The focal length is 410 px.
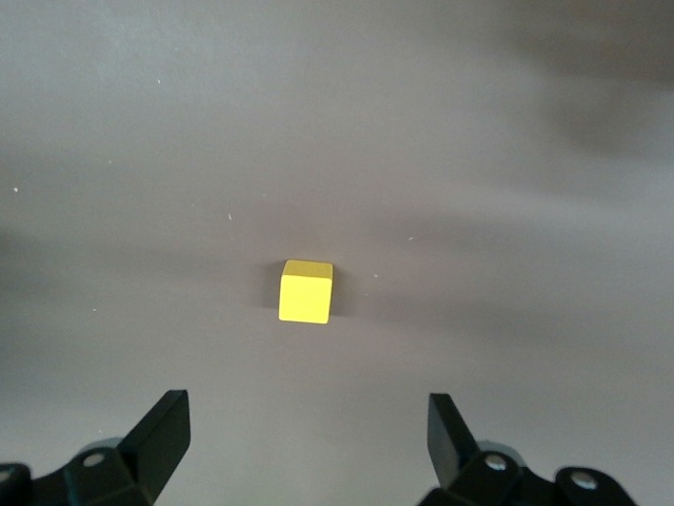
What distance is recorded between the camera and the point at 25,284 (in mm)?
453

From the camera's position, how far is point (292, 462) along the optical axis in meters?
0.532

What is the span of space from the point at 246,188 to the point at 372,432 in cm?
34.0

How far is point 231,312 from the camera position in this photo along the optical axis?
1.524 feet

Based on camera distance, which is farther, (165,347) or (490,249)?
(165,347)

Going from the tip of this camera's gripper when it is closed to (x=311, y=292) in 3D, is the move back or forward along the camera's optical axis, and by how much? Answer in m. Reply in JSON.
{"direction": "forward", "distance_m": 0.241}

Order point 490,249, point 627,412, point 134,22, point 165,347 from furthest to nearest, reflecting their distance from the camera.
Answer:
point 627,412 → point 165,347 → point 490,249 → point 134,22

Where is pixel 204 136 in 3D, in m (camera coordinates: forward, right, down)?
(0.405, -0.134, -0.118)

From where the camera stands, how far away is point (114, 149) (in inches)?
16.08

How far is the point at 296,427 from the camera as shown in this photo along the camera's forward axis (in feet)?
1.687

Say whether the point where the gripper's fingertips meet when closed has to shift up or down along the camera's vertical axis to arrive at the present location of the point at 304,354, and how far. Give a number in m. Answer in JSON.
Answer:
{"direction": "down", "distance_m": 0.058}

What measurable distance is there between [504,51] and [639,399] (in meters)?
0.448

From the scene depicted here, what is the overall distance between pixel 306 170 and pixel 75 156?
0.774 ft

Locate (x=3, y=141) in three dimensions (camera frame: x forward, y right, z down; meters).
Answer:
(0.406, -0.337, -0.113)

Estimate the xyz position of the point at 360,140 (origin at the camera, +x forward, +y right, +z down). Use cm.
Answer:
(40.7, 2.1, -11.4)

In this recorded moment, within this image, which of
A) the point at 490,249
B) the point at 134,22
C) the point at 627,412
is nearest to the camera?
the point at 134,22

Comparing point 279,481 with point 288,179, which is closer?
point 288,179

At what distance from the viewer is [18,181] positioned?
0.418m

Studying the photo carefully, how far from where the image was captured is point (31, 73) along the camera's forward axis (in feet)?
1.269

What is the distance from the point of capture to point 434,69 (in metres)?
0.387

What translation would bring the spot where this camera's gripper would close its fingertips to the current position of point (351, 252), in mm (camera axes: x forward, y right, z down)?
(279, 23, -62)

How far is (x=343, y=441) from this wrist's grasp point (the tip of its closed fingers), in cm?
40.1

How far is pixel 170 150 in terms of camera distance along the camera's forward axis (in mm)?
409

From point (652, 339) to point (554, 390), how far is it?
0.126m

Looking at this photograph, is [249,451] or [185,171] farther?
[249,451]

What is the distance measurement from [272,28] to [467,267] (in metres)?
0.310

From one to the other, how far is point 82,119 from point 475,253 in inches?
16.76
